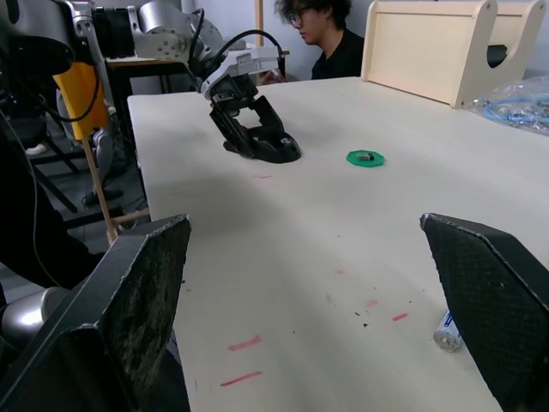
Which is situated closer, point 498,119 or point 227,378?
point 227,378

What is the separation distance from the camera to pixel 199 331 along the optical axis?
203 millimetres

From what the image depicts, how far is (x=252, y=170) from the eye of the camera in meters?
0.41

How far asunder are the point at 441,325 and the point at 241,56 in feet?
1.11

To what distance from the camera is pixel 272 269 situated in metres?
0.25

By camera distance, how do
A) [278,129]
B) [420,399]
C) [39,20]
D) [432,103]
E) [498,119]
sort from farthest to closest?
[432,103] > [498,119] > [278,129] > [39,20] > [420,399]

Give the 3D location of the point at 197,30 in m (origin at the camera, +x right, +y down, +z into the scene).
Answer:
(-0.096, -0.210, 0.415)

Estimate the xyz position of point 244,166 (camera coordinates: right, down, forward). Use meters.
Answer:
(-0.038, -0.042, 0.419)

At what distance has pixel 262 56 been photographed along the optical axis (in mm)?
388

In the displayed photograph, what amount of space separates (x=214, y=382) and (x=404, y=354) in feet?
0.35

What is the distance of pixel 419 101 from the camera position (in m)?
0.72

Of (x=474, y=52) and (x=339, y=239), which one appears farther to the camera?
(x=474, y=52)

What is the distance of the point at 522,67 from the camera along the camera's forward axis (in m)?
0.64

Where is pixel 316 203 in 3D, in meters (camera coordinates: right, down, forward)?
(0.042, 0.004, 0.338)

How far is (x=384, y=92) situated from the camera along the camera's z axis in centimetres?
80.7

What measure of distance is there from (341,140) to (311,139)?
0.04 m

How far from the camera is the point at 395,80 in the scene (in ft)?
2.62

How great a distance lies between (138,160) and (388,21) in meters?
0.66

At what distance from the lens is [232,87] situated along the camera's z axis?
0.41 metres

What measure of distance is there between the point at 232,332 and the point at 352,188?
0.716 feet

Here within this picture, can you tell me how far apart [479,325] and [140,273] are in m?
0.07

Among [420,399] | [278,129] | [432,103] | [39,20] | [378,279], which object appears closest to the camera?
[420,399]

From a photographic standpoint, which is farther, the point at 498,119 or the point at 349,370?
the point at 498,119
